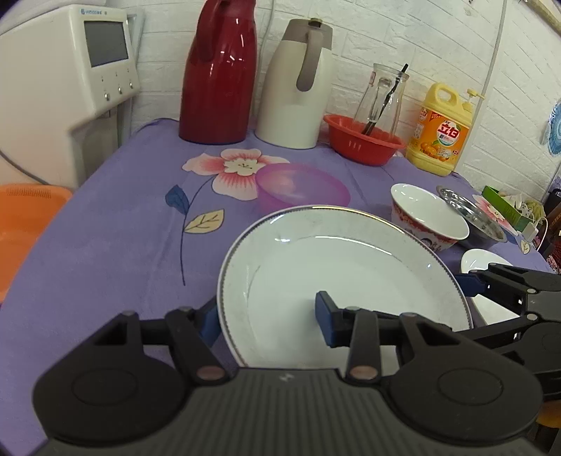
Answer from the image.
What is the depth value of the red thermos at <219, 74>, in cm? Approximately 37.1cm.
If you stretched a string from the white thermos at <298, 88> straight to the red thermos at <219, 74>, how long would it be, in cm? Approximately 13.7cm.
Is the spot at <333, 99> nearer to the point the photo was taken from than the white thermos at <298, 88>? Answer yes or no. No.
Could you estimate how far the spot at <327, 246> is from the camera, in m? Approximately 0.202m.
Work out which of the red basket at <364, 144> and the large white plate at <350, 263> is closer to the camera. The large white plate.
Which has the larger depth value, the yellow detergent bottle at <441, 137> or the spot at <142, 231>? The yellow detergent bottle at <441, 137>.
